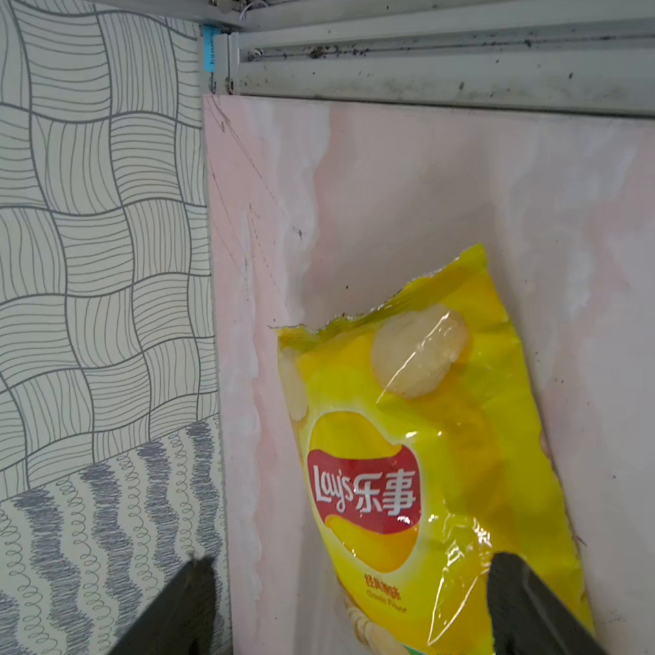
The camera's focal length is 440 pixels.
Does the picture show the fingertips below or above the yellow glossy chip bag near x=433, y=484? Below.
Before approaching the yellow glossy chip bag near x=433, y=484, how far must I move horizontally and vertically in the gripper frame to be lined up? 0.036 m to the right and 0.050 m down.
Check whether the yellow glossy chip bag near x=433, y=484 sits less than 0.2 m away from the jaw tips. Yes.
